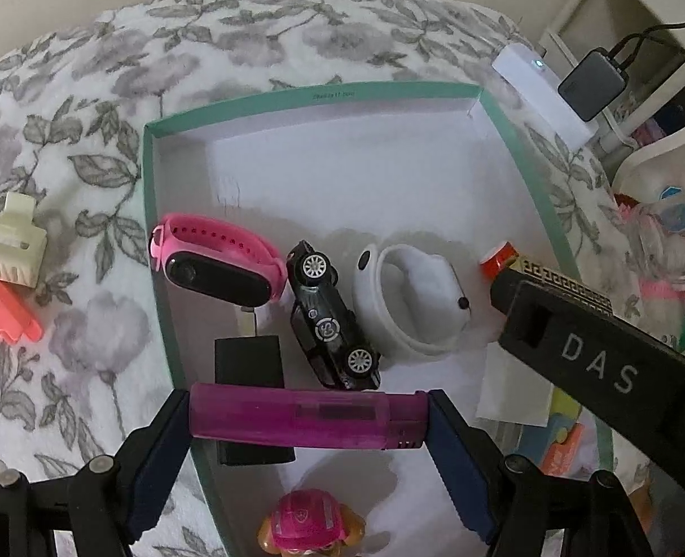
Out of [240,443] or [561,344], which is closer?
[561,344]

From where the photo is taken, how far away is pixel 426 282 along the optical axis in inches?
6.57

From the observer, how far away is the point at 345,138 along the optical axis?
20.8 centimetres

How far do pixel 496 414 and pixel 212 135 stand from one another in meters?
0.22

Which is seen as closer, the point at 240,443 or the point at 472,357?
the point at 240,443

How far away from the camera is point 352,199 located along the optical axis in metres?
0.20

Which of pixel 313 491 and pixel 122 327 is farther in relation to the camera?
pixel 122 327

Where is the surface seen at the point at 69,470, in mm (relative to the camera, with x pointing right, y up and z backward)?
(-152, -107, -127)

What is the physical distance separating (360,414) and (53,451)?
18.1 cm

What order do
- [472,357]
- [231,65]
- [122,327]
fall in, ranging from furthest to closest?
[231,65], [472,357], [122,327]

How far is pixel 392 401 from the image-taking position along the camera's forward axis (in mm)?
102

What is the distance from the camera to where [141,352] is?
15.6 cm

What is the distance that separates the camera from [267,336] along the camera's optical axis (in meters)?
0.13

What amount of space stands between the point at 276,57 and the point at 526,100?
0.23 meters

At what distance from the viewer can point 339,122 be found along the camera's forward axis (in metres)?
0.21

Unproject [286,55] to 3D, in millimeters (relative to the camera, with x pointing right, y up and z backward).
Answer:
(-38, 174, -228)

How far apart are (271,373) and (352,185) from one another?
12.1 cm

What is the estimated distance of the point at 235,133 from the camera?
19.4 centimetres

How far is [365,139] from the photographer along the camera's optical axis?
8.28 inches

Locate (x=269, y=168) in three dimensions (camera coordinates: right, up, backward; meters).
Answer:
(-0.042, 0.065, -0.193)

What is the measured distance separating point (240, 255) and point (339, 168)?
0.08 metres

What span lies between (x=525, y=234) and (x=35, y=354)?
1.060 ft

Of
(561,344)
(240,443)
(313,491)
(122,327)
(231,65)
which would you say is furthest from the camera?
(231,65)
